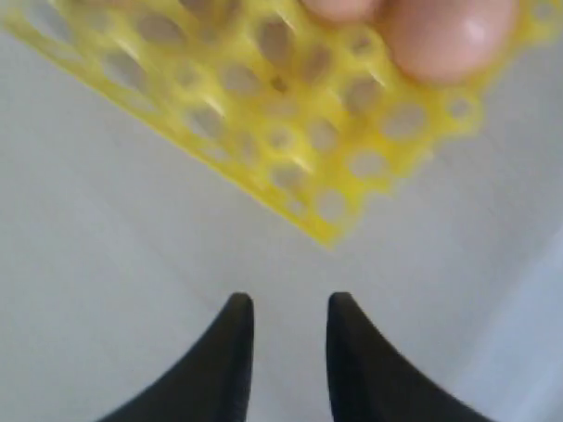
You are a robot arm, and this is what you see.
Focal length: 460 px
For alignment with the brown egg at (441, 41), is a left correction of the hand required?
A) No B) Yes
A
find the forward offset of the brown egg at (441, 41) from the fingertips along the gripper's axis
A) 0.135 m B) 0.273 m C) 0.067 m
C
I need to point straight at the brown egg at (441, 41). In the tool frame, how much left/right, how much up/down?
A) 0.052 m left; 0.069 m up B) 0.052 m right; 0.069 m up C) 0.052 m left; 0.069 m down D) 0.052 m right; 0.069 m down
B
